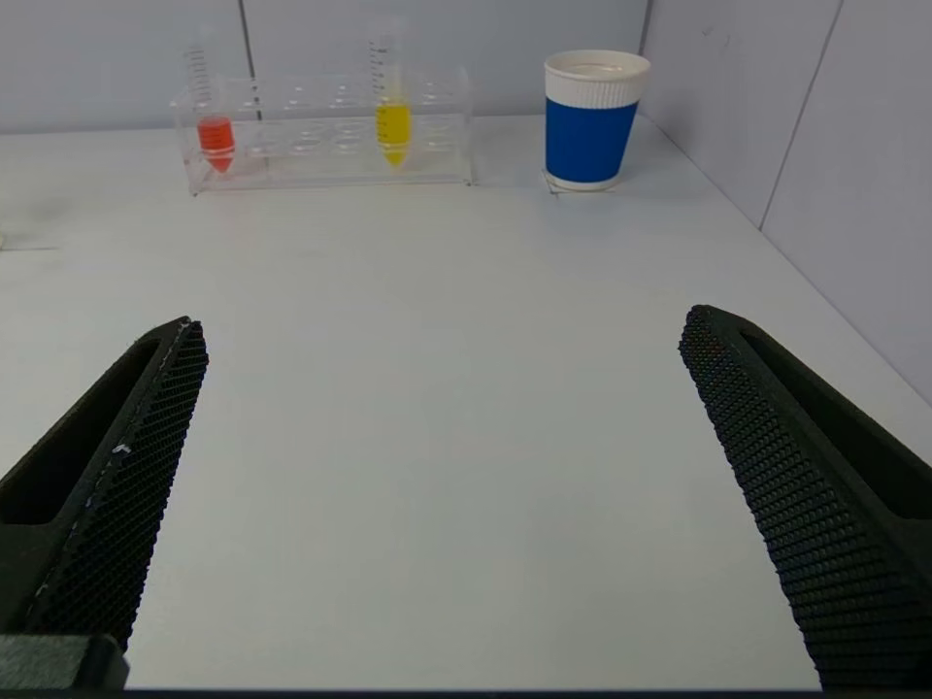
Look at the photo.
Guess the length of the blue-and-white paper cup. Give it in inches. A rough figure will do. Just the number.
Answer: 4
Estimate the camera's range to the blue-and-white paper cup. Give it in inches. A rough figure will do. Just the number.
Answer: 17
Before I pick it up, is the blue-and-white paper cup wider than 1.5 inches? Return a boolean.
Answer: True
